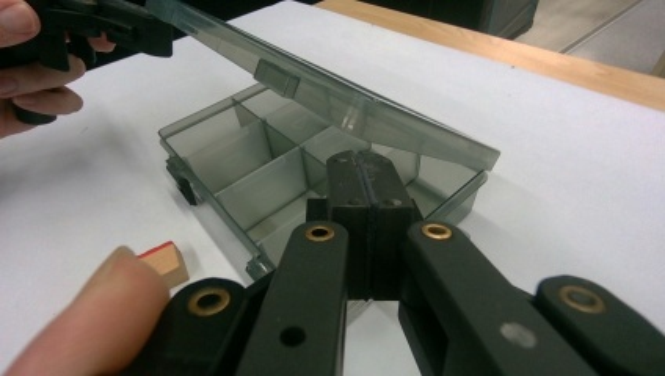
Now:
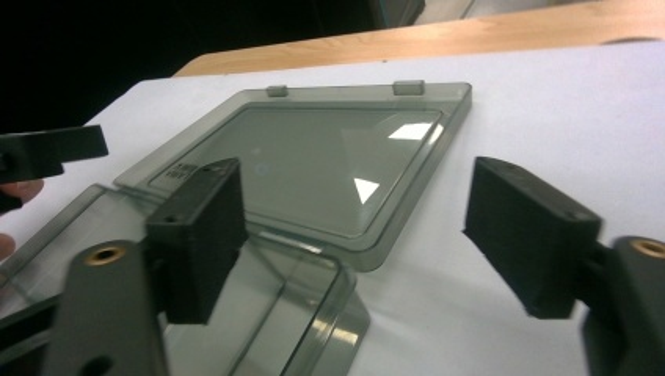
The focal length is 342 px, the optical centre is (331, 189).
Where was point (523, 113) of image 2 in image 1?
[604, 139]
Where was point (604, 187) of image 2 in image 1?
[638, 195]
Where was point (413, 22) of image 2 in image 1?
[516, 38]
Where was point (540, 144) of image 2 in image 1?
[608, 161]
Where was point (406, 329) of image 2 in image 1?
[491, 222]
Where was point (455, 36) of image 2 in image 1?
[571, 70]
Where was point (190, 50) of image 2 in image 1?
out of view
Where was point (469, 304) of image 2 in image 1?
[532, 222]
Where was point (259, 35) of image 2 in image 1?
out of view
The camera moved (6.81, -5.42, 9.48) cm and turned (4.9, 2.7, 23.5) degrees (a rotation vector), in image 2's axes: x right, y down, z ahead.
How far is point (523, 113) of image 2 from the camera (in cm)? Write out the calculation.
In image 1: (604, 139)
Lens distortion: small
Without the rotation = (604, 139) rotated by (-4.9, -2.7, -23.5) degrees = (540, 73)
Parallax in y = 73 − 113 = -40 px
Pixels from centre = 73 − 189 = -116 px
Depth = (focal length × move down − pixels from centre × move ahead) ÷ parallax = (342 × (-5.42) − (-116) × 9.48) ÷ (-40) = (-1853.64 − (-1099.68)) ÷ (-40) = -753.96 ÷ (-40) = 18.8 cm
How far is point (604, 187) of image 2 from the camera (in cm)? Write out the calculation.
In image 1: (638, 195)
Lens distortion: small
Without the rotation = (638, 195) rotated by (-4.9, -2.7, -23.5) degrees = (592, 109)
Parallax in y = 109 − 187 = -78 px
Pixels from centre = 109 − 189 = -80 px
Depth = (focal length × move down − pixels from centre × move ahead) ÷ parallax = (342 × (-5.42) − (-80) × 9.48) ÷ (-78) = (-1853.64 − (-758.4)) ÷ (-78) = -1095.24 ÷ (-78) = 14.0 cm
